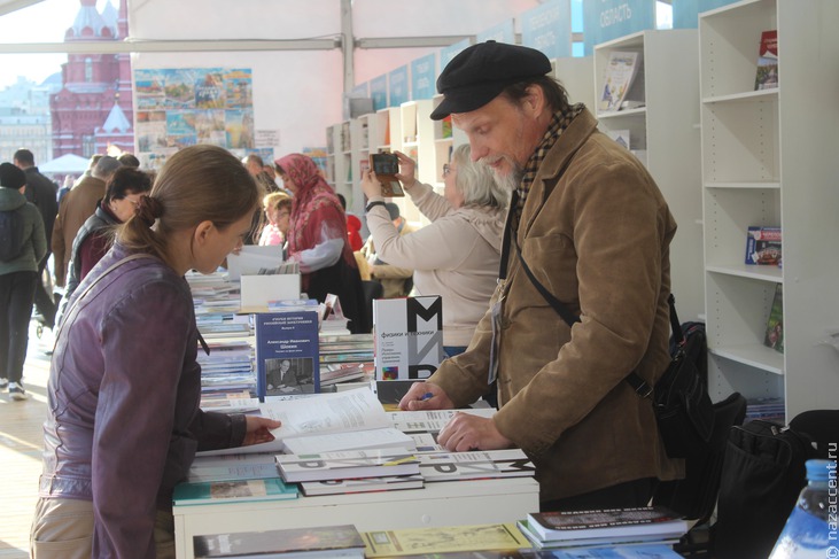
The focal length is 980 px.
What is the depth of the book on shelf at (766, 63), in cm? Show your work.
Opposite edges: (766, 30), (766, 89)
Physical span ≈ 25.2 cm
Span in the image = 89 - 30 = 59 px
Distance = focal length * physical span / span in the image = 980 * 25.2 / 59 = 418.6 cm
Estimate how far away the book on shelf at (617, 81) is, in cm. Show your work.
Opposite edges: (625, 51), (609, 112)
Physical span ≈ 32.6 cm
Span in the image = sqrt((625 - 609)^2 + (112 - 51)^2) = 63 px
Distance = focal length * physical span / span in the image = 980 * 32.6 / 63 = 507.1 cm
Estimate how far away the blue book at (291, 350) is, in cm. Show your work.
Opposite edges: (287, 311), (287, 395)
Physical span ≈ 21.8 cm
Span in the image = 395 - 311 = 84 px
Distance = focal length * physical span / span in the image = 980 * 21.8 / 84 = 254.3 cm
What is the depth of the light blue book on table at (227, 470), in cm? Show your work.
Opposite edges: (188, 472), (276, 467)
Physical span ≈ 15.3 cm
Span in the image = sqrt((276 - 188)^2 + (472 - 467)^2) = 88 px
Distance = focal length * physical span / span in the image = 980 * 15.3 / 88 = 170.4 cm
